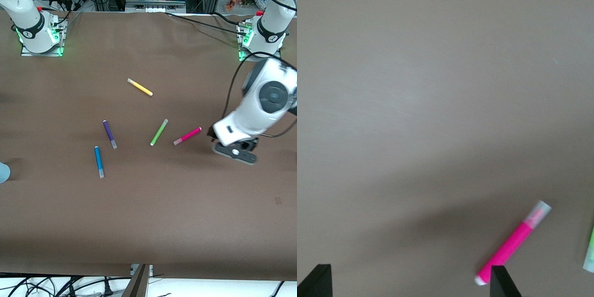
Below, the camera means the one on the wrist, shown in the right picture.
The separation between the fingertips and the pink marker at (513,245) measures 21.0 cm.
